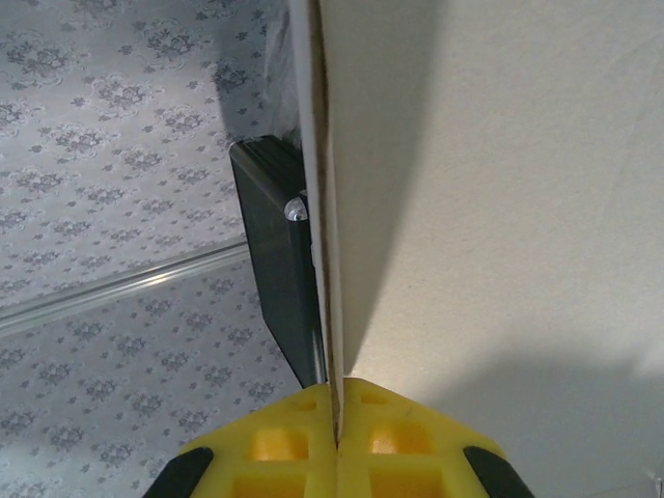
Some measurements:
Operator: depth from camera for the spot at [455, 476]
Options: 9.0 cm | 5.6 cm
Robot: 5.6 cm
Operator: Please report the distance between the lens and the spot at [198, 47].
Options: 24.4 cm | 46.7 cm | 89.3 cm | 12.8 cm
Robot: 46.7 cm
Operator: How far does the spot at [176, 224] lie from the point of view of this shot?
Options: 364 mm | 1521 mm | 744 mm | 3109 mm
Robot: 744 mm
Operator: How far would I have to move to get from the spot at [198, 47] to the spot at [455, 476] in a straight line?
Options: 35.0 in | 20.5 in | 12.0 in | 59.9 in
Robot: 20.5 in
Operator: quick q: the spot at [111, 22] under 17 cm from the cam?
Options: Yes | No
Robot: No
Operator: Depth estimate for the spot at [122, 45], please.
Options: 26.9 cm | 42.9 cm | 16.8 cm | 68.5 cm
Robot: 42.9 cm
